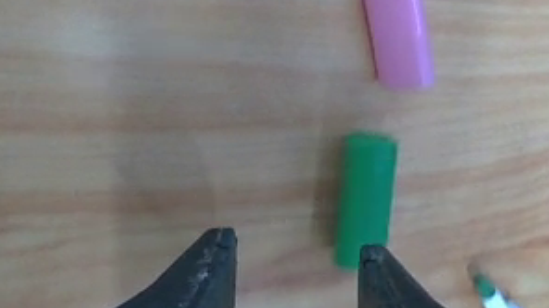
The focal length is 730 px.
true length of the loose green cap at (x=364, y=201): 31 millimetres
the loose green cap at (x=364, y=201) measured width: 13 millimetres
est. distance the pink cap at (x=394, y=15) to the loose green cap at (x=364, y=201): 42 millimetres
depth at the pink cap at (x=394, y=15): 156 millimetres
